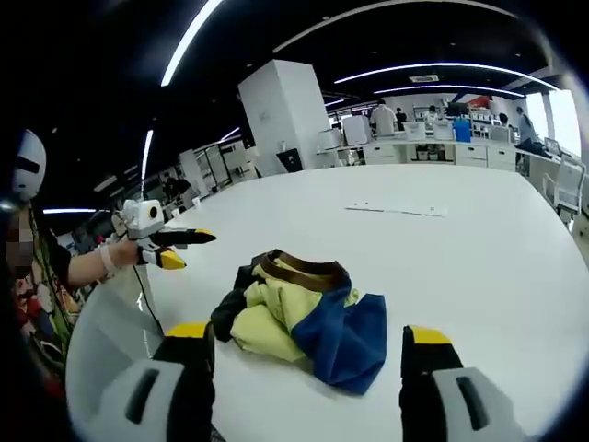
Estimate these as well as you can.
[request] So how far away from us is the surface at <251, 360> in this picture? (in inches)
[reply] Measured from the camera, the surface at <251, 360> is 8.6 in away.
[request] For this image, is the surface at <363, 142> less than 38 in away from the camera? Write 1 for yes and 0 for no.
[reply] 0
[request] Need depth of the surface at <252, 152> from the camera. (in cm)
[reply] Looking through the camera, the surface at <252, 152> is about 352.1 cm away.
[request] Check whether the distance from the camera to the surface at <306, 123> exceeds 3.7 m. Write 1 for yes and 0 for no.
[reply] 0
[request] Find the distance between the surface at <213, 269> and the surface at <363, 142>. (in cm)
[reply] The segment joining the surface at <213, 269> and the surface at <363, 142> has a length of 245.3 cm.
